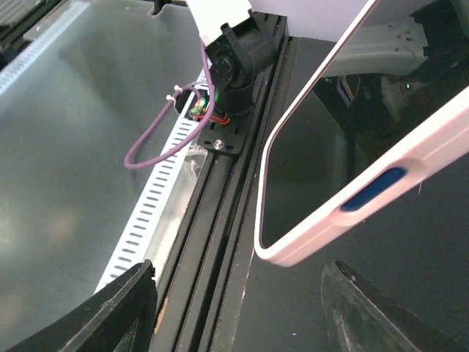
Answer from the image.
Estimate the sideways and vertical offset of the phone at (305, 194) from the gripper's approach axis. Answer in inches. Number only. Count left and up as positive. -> [-0.8, 1.0]
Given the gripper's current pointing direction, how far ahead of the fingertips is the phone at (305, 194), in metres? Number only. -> 0.011
